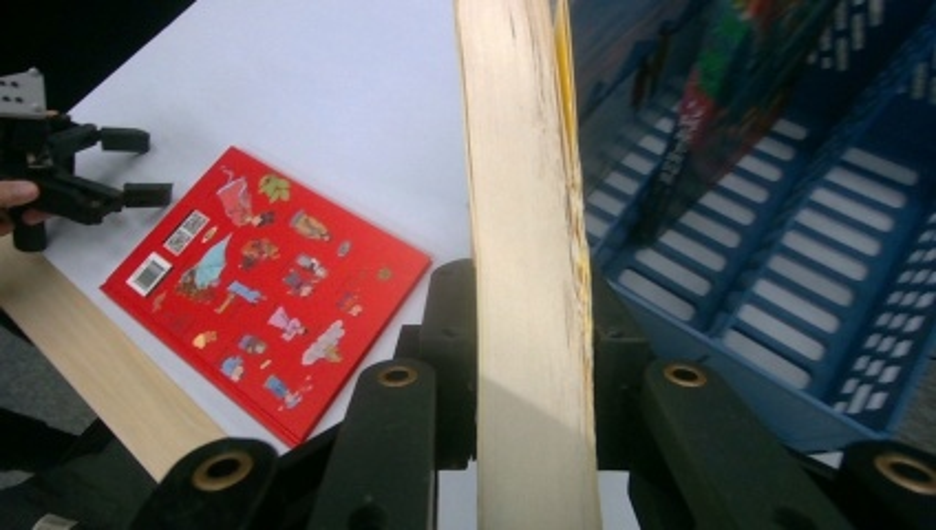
**Is the width of the red book at column 263, row 281 under 71 millimetres?
A) Yes
B) No**
B) No

**Direction check: does moving the blue rack at column 778, row 290 to the red book at column 263, row 281 mean going left or right in the image?
A) right
B) left**
B) left

